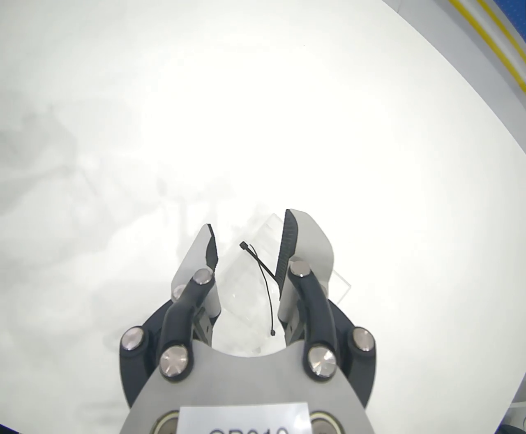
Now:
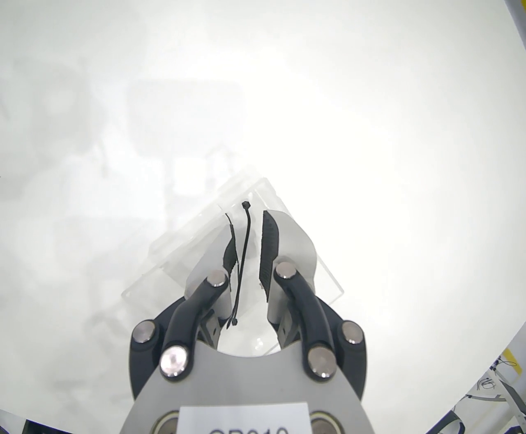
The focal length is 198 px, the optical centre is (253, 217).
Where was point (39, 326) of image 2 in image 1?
[108, 358]
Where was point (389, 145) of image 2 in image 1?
[363, 170]
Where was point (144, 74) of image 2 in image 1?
[186, 153]
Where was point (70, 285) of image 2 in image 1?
[137, 314]
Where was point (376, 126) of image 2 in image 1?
[348, 158]
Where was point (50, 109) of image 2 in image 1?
[125, 184]
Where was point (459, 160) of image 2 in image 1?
[424, 169]
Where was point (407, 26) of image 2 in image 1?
[354, 87]
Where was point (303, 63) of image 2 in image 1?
[287, 128]
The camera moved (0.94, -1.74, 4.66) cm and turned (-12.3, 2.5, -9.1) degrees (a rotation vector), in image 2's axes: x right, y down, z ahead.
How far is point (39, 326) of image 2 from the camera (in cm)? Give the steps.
In image 1: (108, 358)
Lens distortion: too large to triangulate
Estimated depth: about 13.8 cm
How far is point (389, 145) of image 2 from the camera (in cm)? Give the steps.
In image 1: (363, 170)
Lens distortion: too large to triangulate
Estimated depth: about 15.4 cm
